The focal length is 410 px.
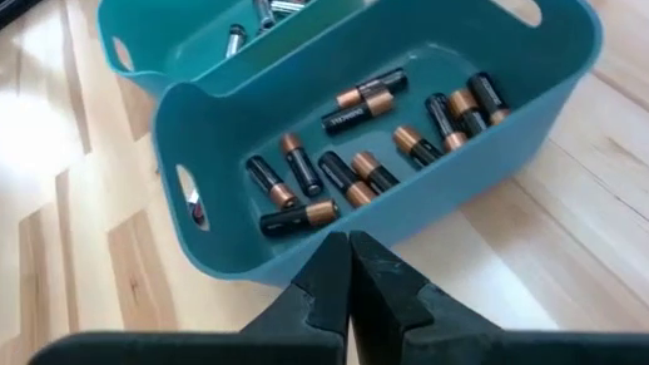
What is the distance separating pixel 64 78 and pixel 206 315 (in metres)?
0.364

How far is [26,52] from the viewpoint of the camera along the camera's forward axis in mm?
520

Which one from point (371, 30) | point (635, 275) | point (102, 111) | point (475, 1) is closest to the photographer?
point (635, 275)

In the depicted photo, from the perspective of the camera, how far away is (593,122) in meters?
0.233

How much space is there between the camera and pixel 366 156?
25.2 cm

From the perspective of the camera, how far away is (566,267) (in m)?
0.202

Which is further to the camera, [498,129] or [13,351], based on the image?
[13,351]

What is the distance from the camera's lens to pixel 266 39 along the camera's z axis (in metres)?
0.287

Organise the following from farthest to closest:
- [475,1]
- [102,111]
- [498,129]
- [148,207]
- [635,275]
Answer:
1. [102,111]
2. [148,207]
3. [475,1]
4. [635,275]
5. [498,129]

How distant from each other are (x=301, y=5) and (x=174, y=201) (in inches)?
8.86

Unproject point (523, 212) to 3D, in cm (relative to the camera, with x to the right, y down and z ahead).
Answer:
(10.5, 1.6, 22.2)

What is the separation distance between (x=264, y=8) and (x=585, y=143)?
0.270m

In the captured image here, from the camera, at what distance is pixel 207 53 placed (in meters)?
0.378

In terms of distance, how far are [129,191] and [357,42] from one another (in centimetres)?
21.6

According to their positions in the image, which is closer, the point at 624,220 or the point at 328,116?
the point at 624,220

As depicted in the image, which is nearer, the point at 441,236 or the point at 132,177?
the point at 441,236

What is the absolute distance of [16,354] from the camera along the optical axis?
11.18 inches

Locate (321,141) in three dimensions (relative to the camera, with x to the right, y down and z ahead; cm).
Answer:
(-0.3, -2.8, 28.3)

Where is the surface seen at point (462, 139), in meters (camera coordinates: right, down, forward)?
(0.079, -0.024, 0.237)

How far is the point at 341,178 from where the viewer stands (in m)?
0.251

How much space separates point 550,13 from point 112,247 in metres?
0.317

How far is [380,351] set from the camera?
2.93 inches

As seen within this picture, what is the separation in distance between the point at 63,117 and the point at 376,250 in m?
0.440
